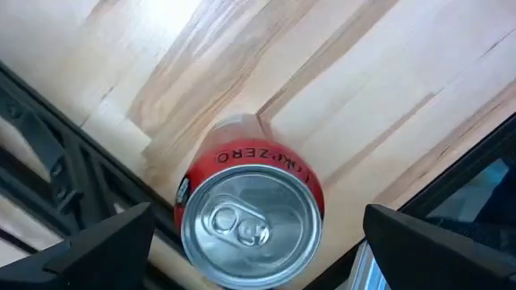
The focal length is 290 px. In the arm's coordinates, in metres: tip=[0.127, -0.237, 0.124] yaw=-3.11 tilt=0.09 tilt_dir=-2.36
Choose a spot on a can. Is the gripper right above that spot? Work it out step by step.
Can: pixel (250, 206)
Going straight down, the gripper lands at: (257, 210)
Error right in the picture ≈ -0.003 m
Error up in the picture ≈ 0.002 m
Picture right, in the arm's axes = (cos(yaw), sin(yaw)) = (cos(-3.11), sin(-3.11)) = (-1.000, -0.032)
Picture up, in the arm's axes = (-sin(yaw), cos(yaw)) = (0.032, -1.000)
Move = error right × picture right + error up × picture up = -0.003 × (-1.000, -0.032) + 0.002 × (0.032, -1.000) = (0.003, -0.002) m
Target = tip + move = (0.127, -0.237) + (0.003, -0.002) = (0.130, -0.239) m
Length of the move = √(0.003² + (-0.002)²) = 0.004 m
Lined up (within 0.02 m)? 0.004 < 0.02, so yes
